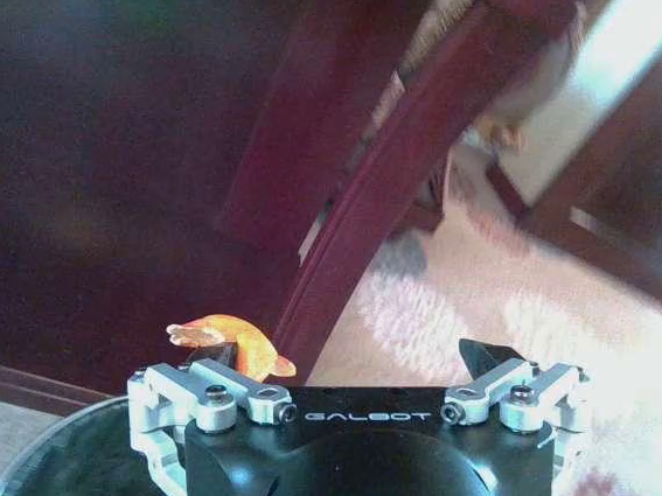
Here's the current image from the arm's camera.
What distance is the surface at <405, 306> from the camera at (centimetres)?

approximately 116.5 cm

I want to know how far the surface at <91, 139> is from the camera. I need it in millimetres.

approximately 756 mm

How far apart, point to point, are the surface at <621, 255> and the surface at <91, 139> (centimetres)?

approximately 199.7 cm

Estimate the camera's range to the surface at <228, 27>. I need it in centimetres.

approximately 71.2 cm

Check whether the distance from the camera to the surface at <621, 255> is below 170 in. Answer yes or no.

yes

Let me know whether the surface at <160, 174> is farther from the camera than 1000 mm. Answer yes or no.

no

